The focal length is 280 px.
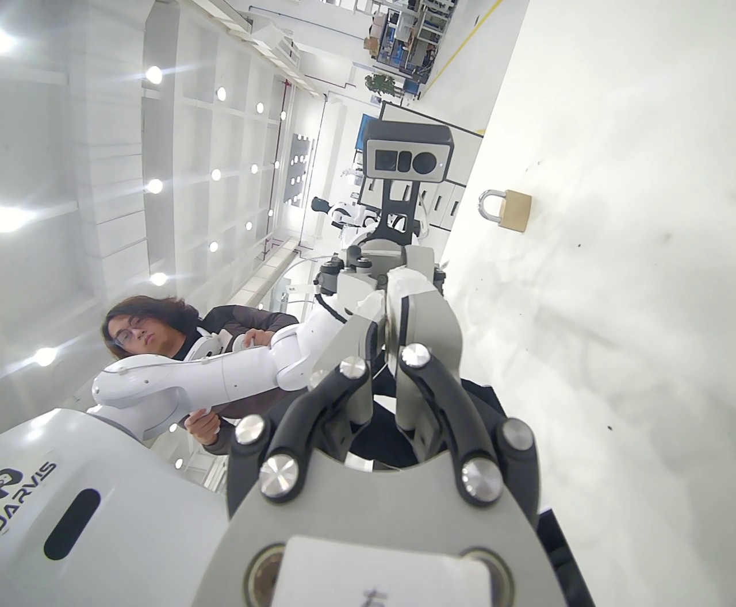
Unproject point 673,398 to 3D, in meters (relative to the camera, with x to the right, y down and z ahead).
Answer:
(0.169, 0.061, 0.146)

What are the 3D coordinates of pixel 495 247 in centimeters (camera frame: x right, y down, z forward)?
(17.0, -6.1, 38.5)

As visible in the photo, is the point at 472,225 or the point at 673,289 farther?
the point at 472,225

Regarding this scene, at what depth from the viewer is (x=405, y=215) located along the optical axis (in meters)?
0.25

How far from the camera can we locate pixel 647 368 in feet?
0.54

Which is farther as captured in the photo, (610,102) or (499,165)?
(499,165)

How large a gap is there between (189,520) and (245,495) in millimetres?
389

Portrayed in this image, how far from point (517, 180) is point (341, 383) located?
0.39 meters

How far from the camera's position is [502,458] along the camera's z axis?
6.5cm

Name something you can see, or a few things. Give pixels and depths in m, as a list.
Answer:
- lock (514, 210): 0.324 m

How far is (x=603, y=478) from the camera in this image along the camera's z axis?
17.7 centimetres

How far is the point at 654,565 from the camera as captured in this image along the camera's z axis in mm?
131

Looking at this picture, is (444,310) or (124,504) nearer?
(444,310)

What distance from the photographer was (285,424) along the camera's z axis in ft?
0.24

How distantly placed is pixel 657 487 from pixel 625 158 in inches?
8.92

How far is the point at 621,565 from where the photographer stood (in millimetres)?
148

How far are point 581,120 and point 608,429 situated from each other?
0.28 metres

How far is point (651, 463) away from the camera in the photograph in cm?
15.0
